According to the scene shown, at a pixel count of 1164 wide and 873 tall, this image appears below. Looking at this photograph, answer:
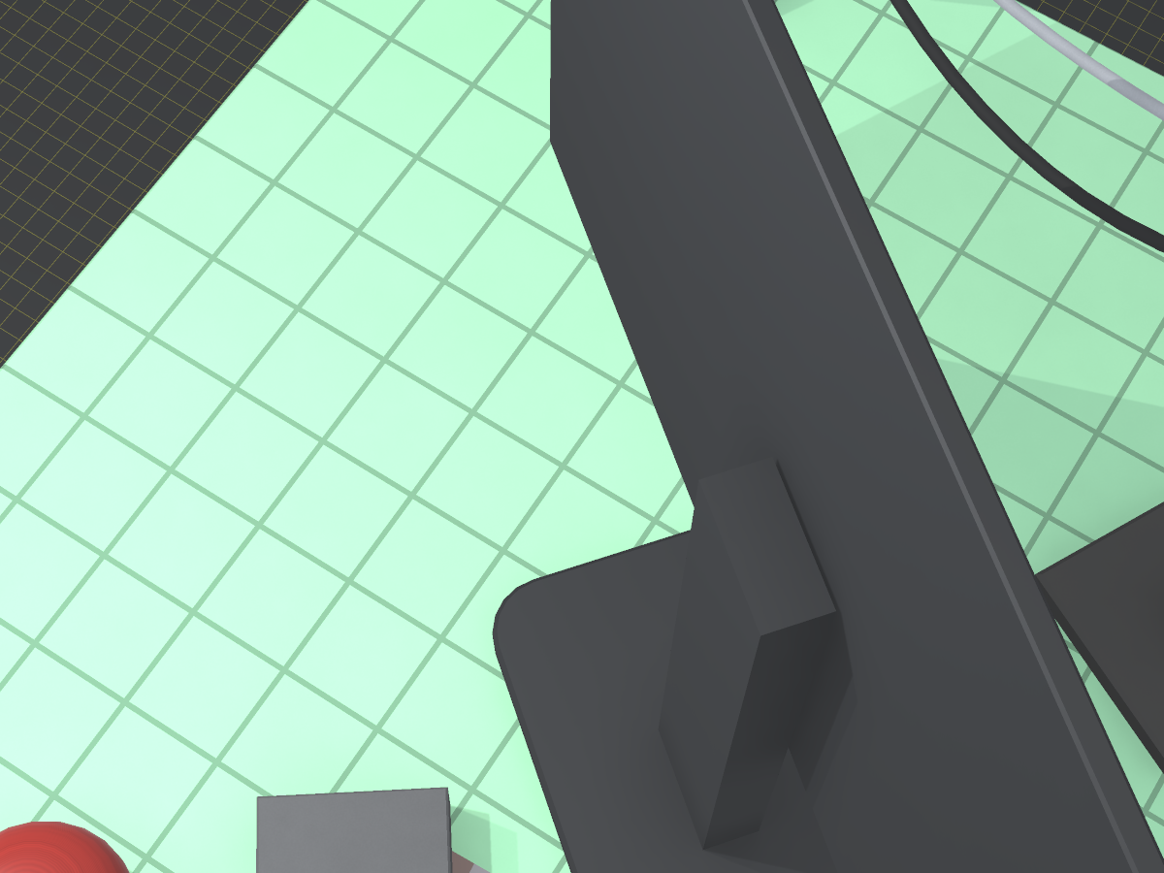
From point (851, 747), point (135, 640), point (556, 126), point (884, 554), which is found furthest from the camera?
point (135, 640)

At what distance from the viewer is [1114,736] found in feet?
3.171

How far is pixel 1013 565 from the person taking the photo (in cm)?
52.9

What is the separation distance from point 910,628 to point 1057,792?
0.304ft

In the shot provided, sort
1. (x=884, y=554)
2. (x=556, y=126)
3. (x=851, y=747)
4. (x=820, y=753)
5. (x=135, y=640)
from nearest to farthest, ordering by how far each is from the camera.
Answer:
(x=884, y=554), (x=851, y=747), (x=820, y=753), (x=556, y=126), (x=135, y=640)

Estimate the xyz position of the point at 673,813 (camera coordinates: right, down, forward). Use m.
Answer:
(0.038, 0.158, 0.939)

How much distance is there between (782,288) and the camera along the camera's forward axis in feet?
2.113

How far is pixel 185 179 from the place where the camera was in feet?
3.521

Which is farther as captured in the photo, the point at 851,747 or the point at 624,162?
the point at 624,162

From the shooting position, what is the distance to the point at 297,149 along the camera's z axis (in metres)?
1.081

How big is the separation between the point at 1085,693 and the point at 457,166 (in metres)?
0.619

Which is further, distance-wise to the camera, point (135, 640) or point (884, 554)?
point (135, 640)

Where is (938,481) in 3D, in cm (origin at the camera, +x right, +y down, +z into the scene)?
(8.8, 1.1, 55.4)

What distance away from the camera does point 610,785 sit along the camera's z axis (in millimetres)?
943

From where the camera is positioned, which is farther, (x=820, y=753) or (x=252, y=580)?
(x=252, y=580)

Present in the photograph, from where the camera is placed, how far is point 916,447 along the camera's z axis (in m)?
0.564

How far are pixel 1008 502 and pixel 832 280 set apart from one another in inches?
17.46

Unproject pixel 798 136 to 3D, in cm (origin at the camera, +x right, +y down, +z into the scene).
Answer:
(5.6, -7.8, 58.2)

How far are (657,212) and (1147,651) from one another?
33.6 cm

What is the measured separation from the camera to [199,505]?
3.293 feet

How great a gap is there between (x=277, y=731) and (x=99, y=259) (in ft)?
0.819

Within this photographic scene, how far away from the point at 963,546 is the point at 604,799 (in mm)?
419

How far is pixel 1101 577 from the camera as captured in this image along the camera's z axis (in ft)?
3.217
